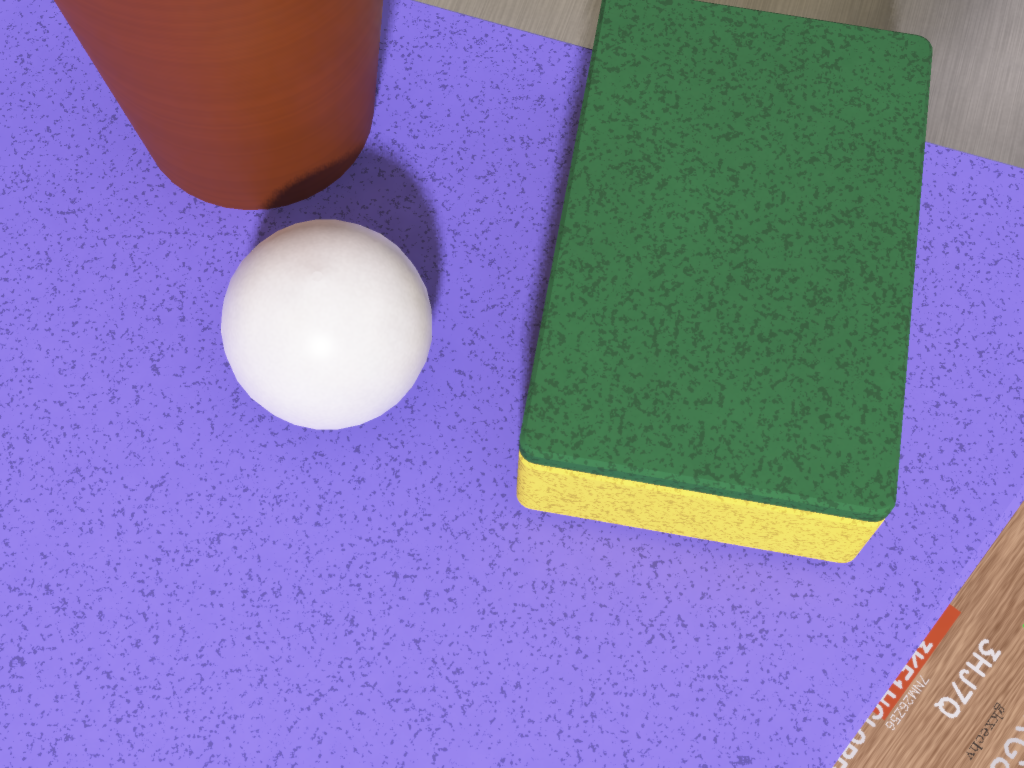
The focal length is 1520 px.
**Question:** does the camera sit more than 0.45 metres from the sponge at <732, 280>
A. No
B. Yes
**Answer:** A

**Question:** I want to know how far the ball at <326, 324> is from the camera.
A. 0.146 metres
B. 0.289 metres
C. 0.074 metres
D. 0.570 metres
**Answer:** B

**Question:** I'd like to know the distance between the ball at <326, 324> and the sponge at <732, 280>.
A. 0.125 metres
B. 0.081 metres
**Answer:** B

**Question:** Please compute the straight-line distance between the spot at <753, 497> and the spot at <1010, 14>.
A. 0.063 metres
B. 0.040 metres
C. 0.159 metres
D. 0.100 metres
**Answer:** C

